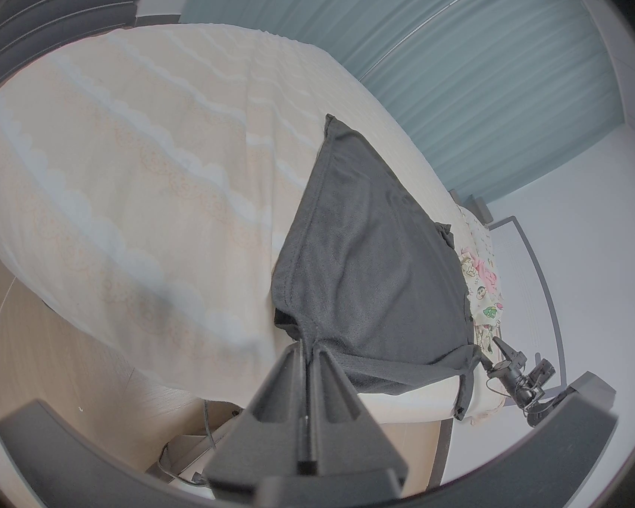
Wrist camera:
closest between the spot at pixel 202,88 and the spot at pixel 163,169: the spot at pixel 163,169
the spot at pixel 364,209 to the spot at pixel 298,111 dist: 0.180 m
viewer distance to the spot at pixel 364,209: 0.245 m
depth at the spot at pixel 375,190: 0.293 m
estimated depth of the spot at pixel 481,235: 1.232 m
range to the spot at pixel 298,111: 0.250 m
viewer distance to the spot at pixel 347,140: 0.297 m
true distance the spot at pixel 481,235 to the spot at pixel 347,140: 1.529 m
